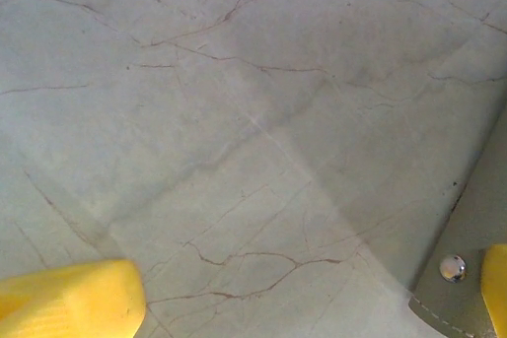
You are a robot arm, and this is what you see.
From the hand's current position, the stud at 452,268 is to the right.
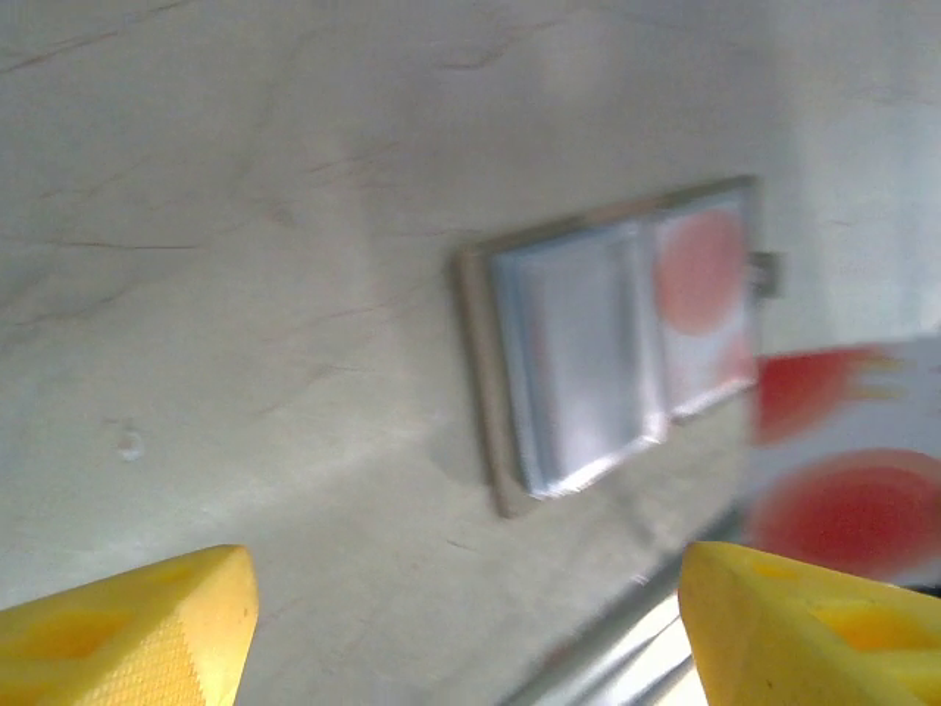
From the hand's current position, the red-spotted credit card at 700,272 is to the right.
